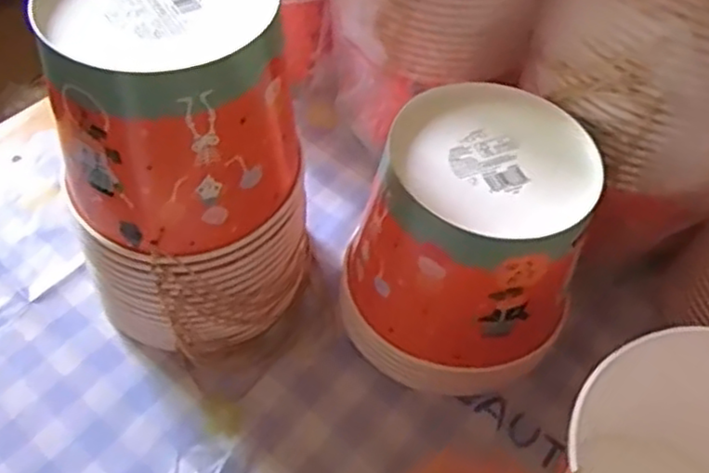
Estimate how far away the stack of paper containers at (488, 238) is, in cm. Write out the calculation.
Endpoints: (525, 92), (417, 390)
Actual size ≈ 22.1 cm
Size in the image = √((525 − 417)² + (390 − 92)²) = 317 px
Focal length ≈ 690 px
Distance = focal length × actual size / size in the image = 690 × 22.1 / 317 = 48.1 cm
